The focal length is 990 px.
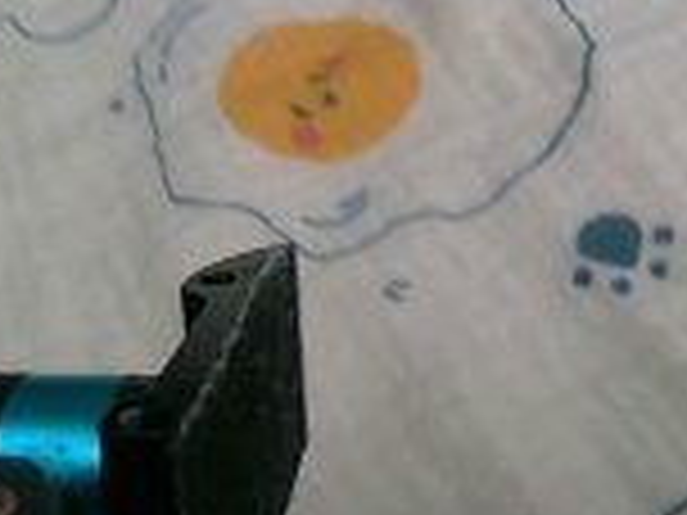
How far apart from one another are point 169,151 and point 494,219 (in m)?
0.061

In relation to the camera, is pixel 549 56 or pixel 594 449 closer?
pixel 594 449

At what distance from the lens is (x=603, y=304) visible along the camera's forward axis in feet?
0.463

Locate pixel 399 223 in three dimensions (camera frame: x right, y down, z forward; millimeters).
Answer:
(10, -5, 158)

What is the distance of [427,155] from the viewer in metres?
0.164

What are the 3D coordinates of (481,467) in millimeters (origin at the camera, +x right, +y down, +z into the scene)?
(19, 29, 132)

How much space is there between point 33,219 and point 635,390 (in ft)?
0.349

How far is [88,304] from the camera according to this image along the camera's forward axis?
0.163m

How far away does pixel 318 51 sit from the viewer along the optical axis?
7.24 inches

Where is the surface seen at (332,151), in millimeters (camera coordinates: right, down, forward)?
(-1, -18, 169)

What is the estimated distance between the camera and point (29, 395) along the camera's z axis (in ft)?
0.273

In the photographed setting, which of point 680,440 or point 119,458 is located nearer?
point 119,458

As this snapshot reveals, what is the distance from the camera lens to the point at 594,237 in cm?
14.8

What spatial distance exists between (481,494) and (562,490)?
0.036 ft

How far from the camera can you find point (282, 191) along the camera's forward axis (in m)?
0.167

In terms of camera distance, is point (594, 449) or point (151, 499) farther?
point (594, 449)

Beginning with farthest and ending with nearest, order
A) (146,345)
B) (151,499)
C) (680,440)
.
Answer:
1. (146,345)
2. (680,440)
3. (151,499)

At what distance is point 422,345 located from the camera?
14.4 cm

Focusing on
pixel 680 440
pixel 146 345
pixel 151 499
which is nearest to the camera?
pixel 151 499

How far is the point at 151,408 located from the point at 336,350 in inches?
2.92

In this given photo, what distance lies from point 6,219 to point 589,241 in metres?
0.101

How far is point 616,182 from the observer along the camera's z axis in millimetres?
152
